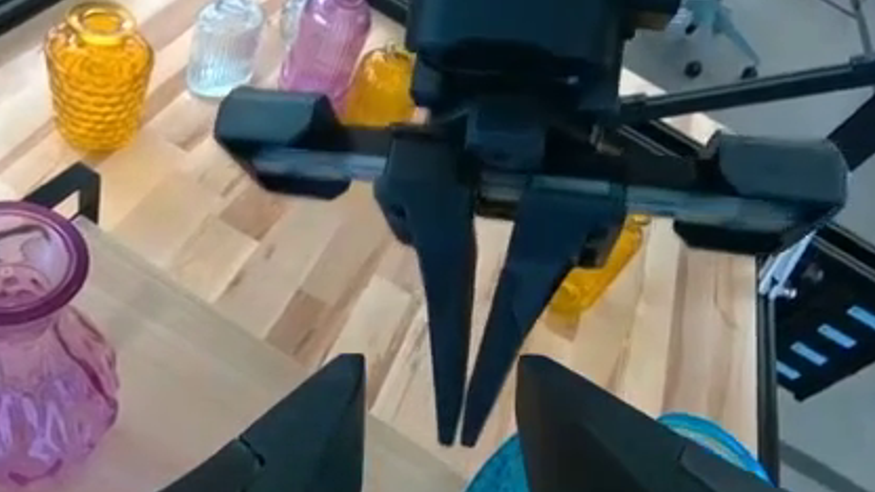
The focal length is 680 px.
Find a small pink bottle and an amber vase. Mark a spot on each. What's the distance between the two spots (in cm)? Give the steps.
Small pink bottle: pixel (316, 68), depth ≈ 60.5 cm
Amber vase: pixel (97, 51), depth ≈ 46.0 cm
Gap in the image plane ≈ 13.7 cm
Depth gap = 60.5 - 46.0 = 14.5 cm
Total distance = √(gap in the image plane² + depth gap²) = √(13.7² + 14.5²) = 19.9 cm
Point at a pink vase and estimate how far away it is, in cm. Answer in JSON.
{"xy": [17, 379], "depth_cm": 18.7}
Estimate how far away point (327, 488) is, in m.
0.07
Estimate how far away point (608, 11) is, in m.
0.15
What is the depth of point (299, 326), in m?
0.49
